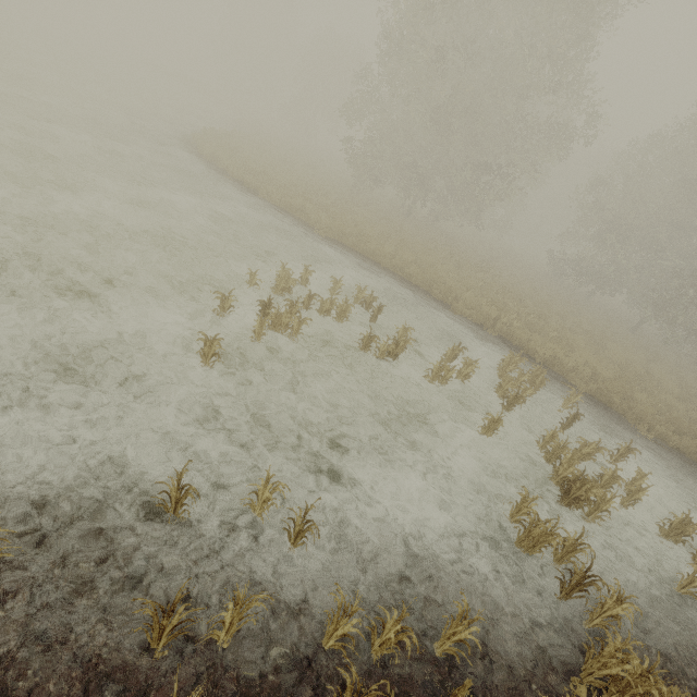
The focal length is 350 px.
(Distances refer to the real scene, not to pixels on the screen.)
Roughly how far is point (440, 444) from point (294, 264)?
7260mm

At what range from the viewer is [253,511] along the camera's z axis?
13.0 ft

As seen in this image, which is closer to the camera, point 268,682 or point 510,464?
point 268,682

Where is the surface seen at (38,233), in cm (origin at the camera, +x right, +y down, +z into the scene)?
(-639, -237, 719)

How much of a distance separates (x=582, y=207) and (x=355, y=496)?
2860cm

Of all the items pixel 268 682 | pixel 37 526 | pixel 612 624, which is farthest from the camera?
pixel 612 624

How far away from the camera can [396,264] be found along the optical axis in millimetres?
14555

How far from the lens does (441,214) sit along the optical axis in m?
26.4

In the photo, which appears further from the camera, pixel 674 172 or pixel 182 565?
pixel 674 172

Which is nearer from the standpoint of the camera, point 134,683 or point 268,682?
point 134,683

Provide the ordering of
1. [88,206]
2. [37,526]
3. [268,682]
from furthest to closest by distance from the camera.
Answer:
[88,206]
[37,526]
[268,682]

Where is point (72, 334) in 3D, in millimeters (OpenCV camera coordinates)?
(-4202, -207, 5305)

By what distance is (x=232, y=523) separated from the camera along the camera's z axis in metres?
3.88

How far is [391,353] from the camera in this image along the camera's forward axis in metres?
7.90

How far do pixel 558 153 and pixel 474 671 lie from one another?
25.6 metres

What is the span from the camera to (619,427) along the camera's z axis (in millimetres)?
10500

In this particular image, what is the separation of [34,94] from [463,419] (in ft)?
72.2

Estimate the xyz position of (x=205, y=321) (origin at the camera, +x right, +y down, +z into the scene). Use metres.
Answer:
(-2.86, -0.53, 6.95)

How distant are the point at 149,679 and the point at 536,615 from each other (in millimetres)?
4333

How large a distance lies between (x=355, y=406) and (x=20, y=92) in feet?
65.9

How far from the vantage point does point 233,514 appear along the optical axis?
3973mm

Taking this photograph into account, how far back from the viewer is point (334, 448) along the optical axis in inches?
217
